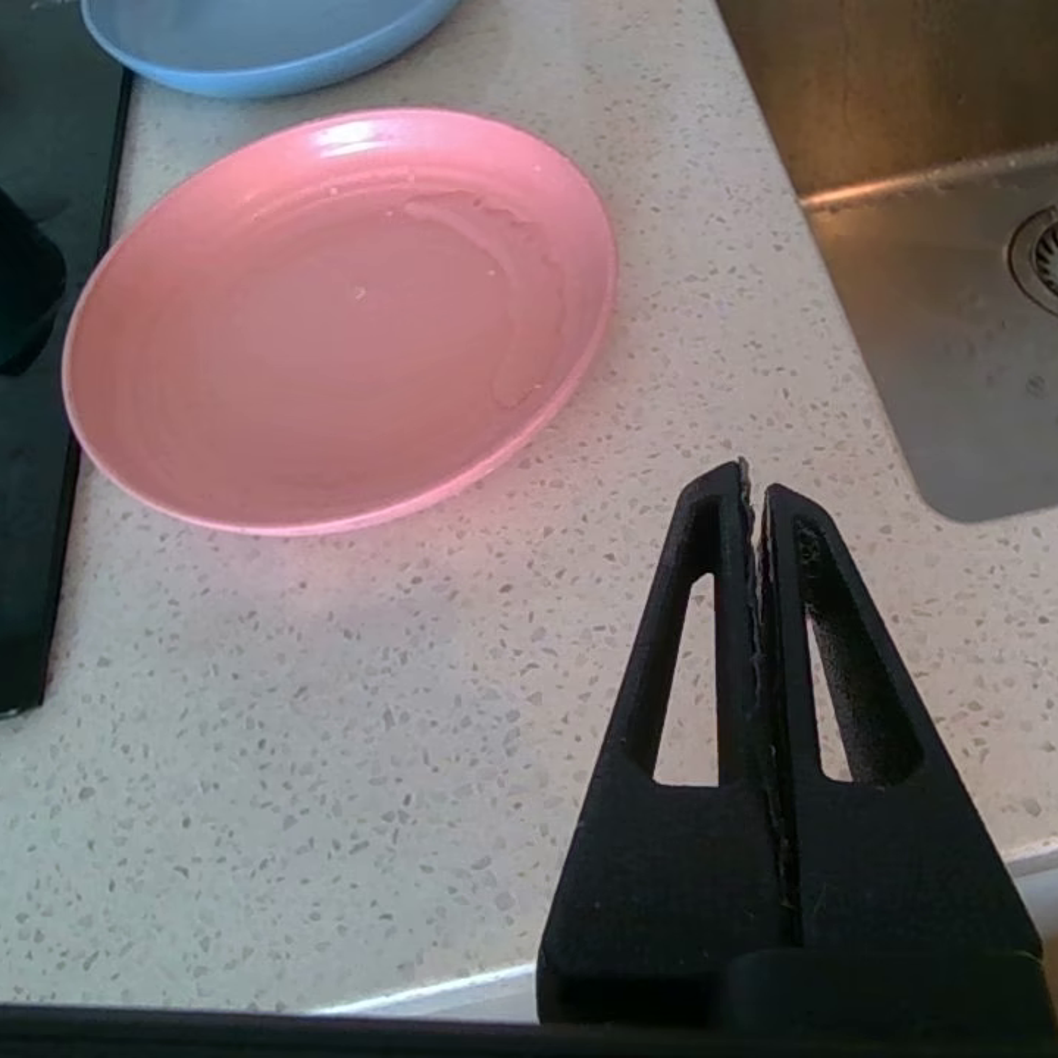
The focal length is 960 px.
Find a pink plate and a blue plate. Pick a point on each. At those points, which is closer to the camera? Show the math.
Pink plate: at (346, 306), depth ≈ 36.7 cm
Blue plate: at (228, 46), depth ≈ 46.0 cm
Depths: 36.7 < 46.0
Closer to the camera: pink plate
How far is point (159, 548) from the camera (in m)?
0.33
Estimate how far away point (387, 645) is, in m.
0.30
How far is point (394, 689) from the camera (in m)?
0.29
